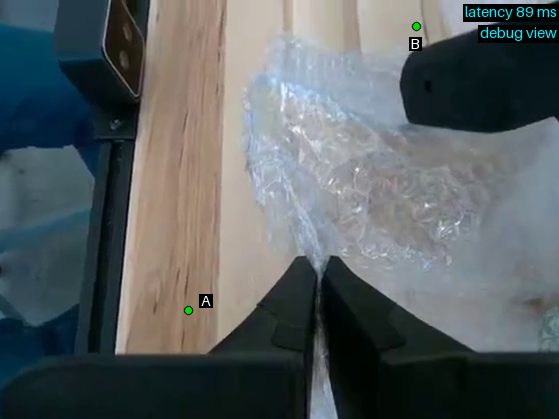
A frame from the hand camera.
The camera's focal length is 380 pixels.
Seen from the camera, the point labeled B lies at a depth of 25 cm.
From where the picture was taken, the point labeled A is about 20 cm away.
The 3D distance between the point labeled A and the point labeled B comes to 23 cm.
